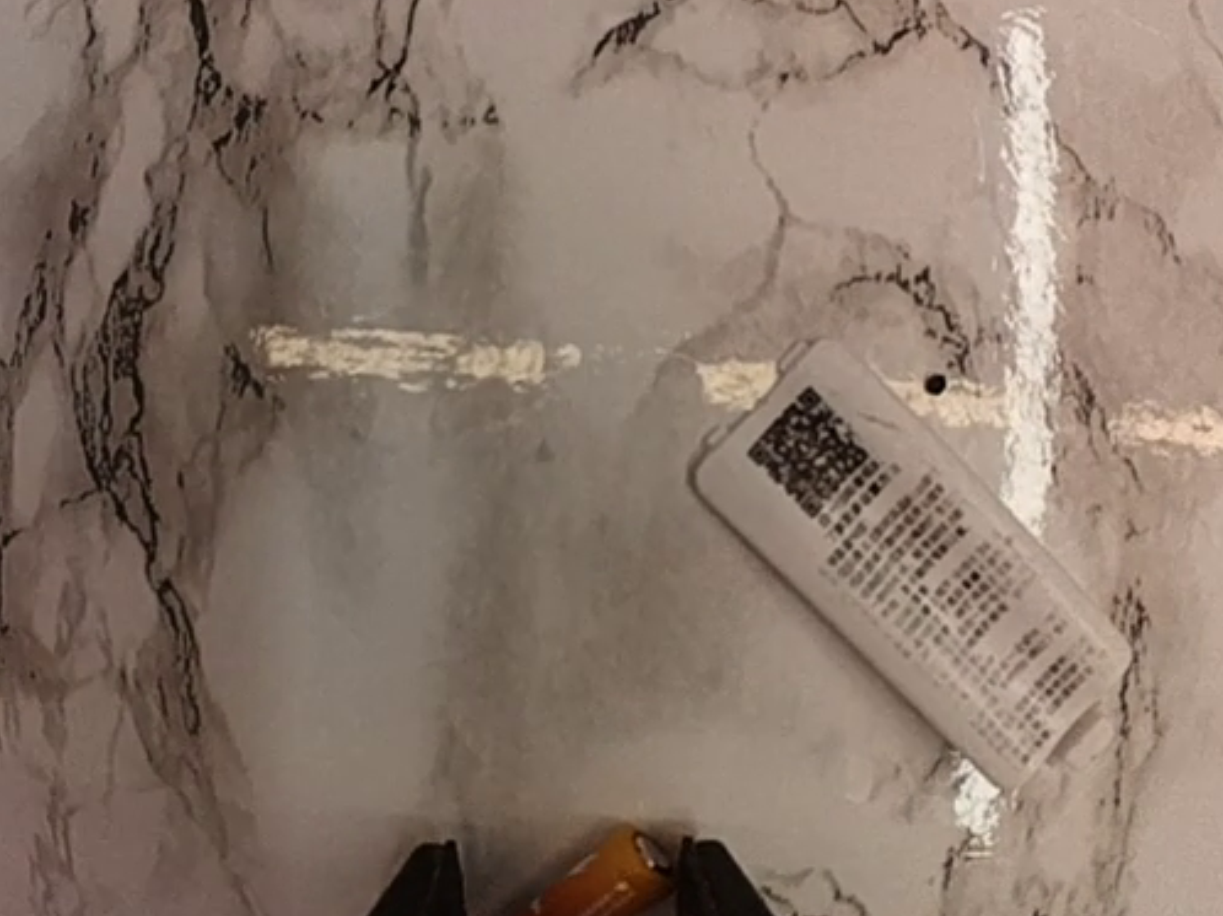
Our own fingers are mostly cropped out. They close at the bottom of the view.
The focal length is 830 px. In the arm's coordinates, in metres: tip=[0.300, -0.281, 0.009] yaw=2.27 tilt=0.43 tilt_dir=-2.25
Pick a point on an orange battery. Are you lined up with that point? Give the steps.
Orange battery: pixel (570, 909)
Where the gripper would land: (568, 880)
Error right in the picture ≈ 0.001 m
Error up in the picture ≈ -0.002 m
Picture right, in the arm's axes = (cos(yaw), sin(yaw)) = (cos(2.27), sin(2.27)) = (-0.644, 0.765)
Picture up, in the arm's axes = (-sin(yaw), cos(yaw)) = (-0.765, -0.644)
Move = error right · picture right + error up · picture up = 0.001 · (-0.644, 0.765) + (-0.002) · (-0.765, -0.644) = (0.001, 0.002) m
Goal = tip + move = (0.300, -0.281) + (0.001, 0.002) = (0.301, -0.279) m
Length of the move = √(0.001² + 0.002²) = 0.002 m
Lined up (within 0.02 m)? 0.002 < 0.02, so yes
